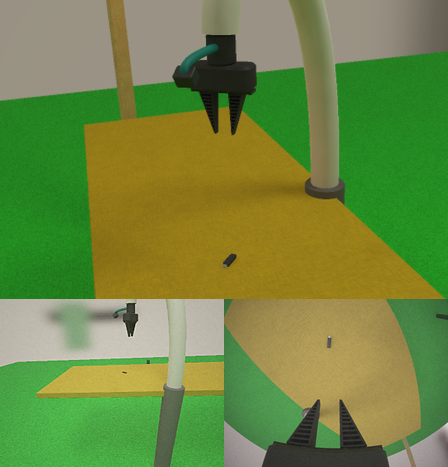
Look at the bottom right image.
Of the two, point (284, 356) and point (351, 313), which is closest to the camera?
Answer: That's point (351, 313).
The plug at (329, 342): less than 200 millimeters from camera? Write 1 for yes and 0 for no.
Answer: 0
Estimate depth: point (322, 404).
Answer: 476 millimeters, roughly.
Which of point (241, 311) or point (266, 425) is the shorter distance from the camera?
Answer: Point (241, 311) is closer to the camera.
